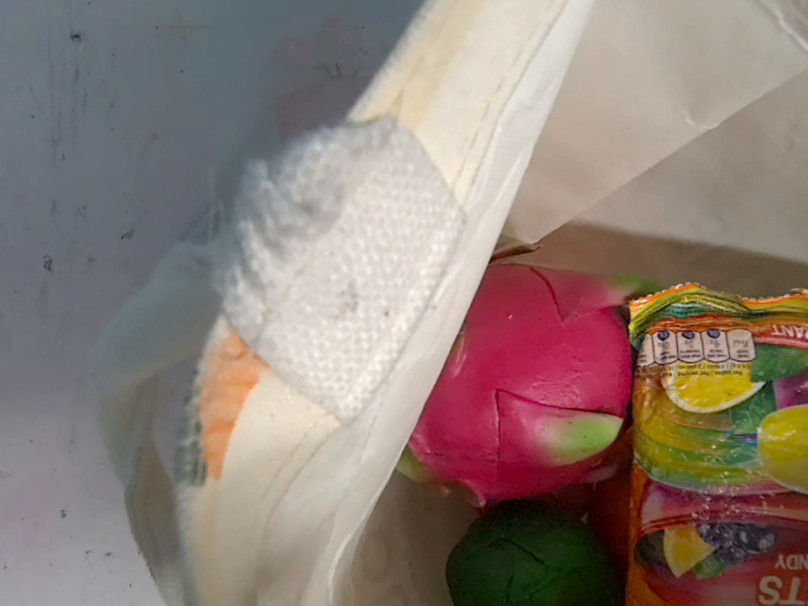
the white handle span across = 0.027m
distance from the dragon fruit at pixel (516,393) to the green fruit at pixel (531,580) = 0.065m
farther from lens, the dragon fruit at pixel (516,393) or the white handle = the dragon fruit
